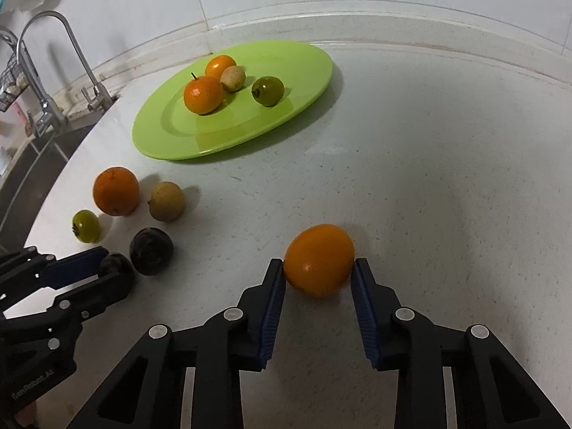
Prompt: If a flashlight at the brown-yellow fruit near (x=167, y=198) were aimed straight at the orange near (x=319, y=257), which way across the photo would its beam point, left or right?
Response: Right

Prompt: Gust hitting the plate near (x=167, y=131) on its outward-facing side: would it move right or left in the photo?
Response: Right

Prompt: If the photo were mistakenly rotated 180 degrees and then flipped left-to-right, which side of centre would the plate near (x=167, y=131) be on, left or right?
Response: Left

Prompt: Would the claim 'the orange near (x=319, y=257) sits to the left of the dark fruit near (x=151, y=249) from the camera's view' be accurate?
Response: No

